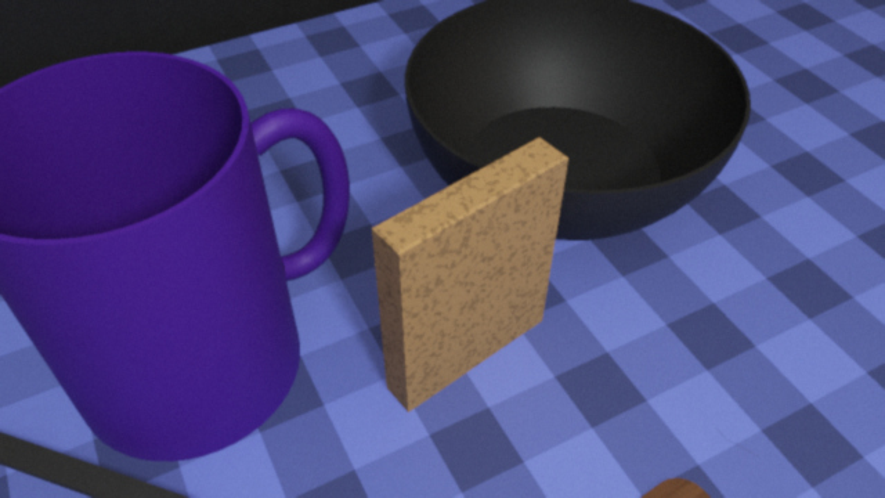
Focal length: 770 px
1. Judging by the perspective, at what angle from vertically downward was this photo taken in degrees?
43 degrees
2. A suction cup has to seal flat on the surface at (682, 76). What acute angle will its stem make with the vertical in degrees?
68 degrees
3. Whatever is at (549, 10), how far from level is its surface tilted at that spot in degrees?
82 degrees
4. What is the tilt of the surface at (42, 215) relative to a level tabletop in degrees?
90 degrees
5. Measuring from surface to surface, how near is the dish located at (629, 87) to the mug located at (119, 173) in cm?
4.2 cm
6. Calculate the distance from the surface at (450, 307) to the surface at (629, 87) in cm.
19.5 cm
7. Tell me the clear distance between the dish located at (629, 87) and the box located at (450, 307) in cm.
1.2 cm
